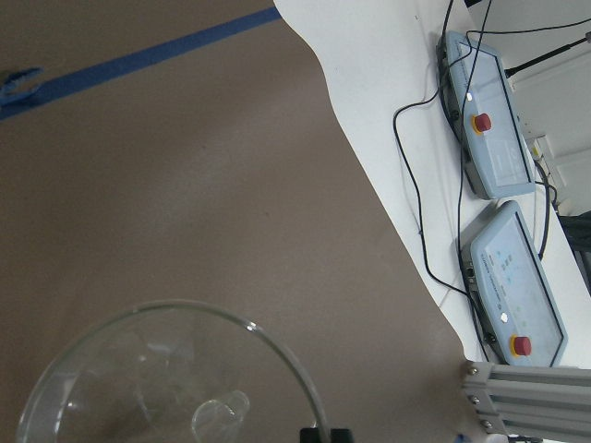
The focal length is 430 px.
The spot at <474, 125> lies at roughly 69.2 centimeters from the camera.
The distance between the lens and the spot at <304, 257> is 30.4 centimeters.
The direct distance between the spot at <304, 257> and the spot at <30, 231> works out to 16.9 centimeters.
